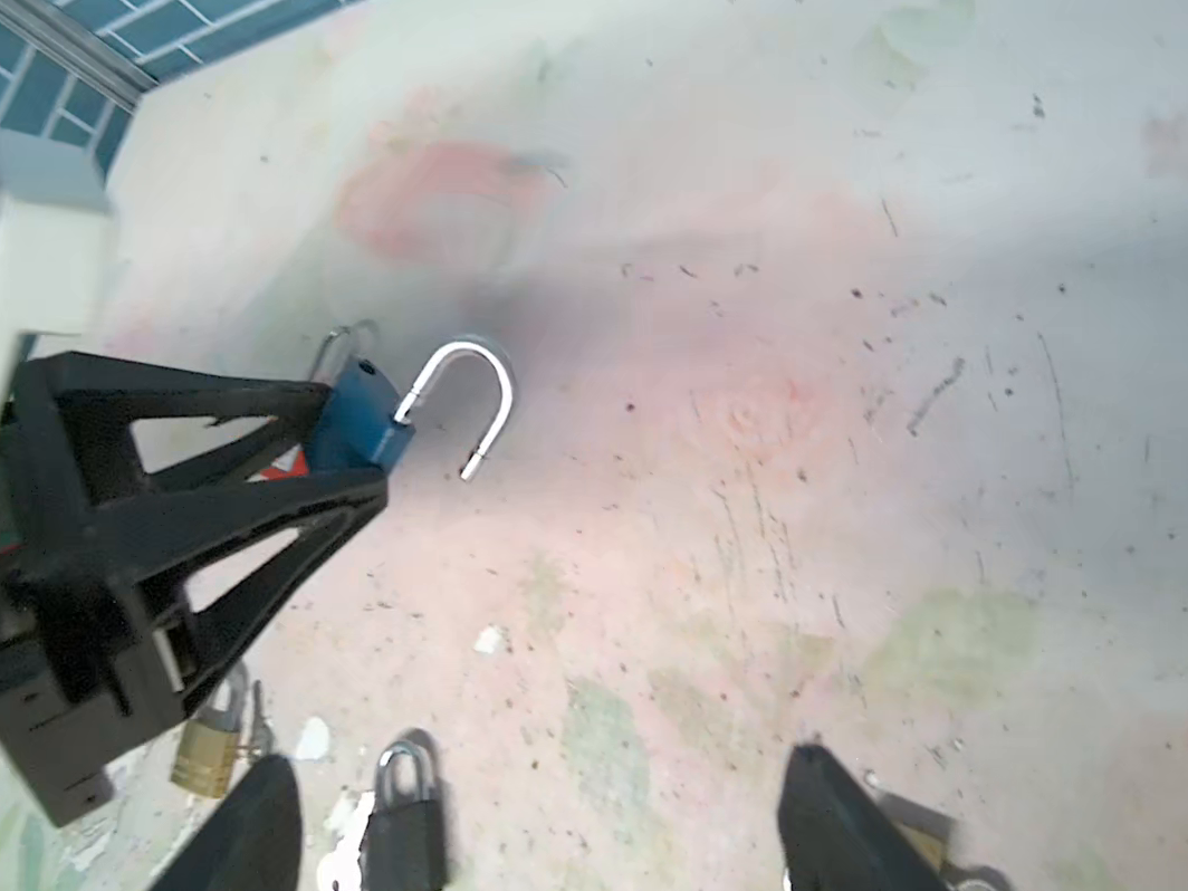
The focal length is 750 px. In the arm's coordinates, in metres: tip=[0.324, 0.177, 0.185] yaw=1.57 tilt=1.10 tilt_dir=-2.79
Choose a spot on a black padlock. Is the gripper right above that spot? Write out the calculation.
Black padlock: pixel (408, 826)
Spot straight below the gripper: (851, 809)
Error right in the picture ≈ -0.158 m
Error up in the picture ≈ -0.004 m
Picture right, in the arm's axes = (cos(yaw), sin(yaw)) = (cos(1.57), sin(1.57)) = (0.001, 1.000)
Picture up, in the arm's axes = (-sin(yaw), cos(yaw)) = (-1.000, 0.001)
Move = error right * picture right + error up * picture up = -0.158 * (0.001, 1.000) + (-0.004) * (-1.000, 0.001) = (0.004, -0.158) m
Goal = tip + move = (0.324, 0.177) + (0.004, -0.158) = (0.328, 0.019) m
Distance to move = sqrt(0.004^2 + (-0.158)^2) = 0.158 m
Lined up (within 0.02 m)? 0.158 >= 0.02, so no
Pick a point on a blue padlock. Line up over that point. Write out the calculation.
Blue padlock: pixel (361, 417)
Spot straight below the gripper: (851, 809)
Error right in the picture ≈ -0.097 m
Error up in the picture ≈ 0.097 m
Picture right, in the arm's axes = (cos(yaw), sin(yaw)) = (cos(1.57), sin(1.57)) = (0.001, 1.000)
Picture up, in the arm's axes = (-sin(yaw), cos(yaw)) = (-1.000, 0.001)
Move = error right * picture right + error up * picture up = -0.097 * (0.001, 1.000) + 0.097 * (-1.000, 0.001) = (-0.097, -0.097) m
Goal = tip + move = (0.324, 0.177) + (-0.097, -0.097) = (0.227, 0.080) m
Distance to move = sqrt((-0.097)^2 + (-0.097)^2) = 0.137 m
Lined up to begin with (within 0.02 m)? 0.137 >= 0.02, so no
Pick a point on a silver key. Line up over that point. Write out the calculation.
Silver key: pixel (344, 869)
Spot straight below the gripper: (851, 809)
Error right in the picture ≈ -0.200 m
Error up in the picture ≈ -0.018 m
Picture right, in the arm's axes = (cos(yaw), sin(yaw)) = (cos(1.57), sin(1.57)) = (0.001, 1.000)
Picture up, in the arm's axes = (-sin(yaw), cos(yaw)) = (-1.000, 0.001)
Move = error right * picture right + error up * picture up = -0.200 * (0.001, 1.000) + (-0.018) * (-1.000, 0.001) = (0.018, -0.200) m
Goal = tip + move = (0.324, 0.177) + (0.018, -0.200) = (0.342, -0.023) m
Distance to move = sqrt(0.018^2 + (-0.200)^2) = 0.201 m
Lined up to begin with (within 0.02 m)? 0.201 >= 0.02, so no
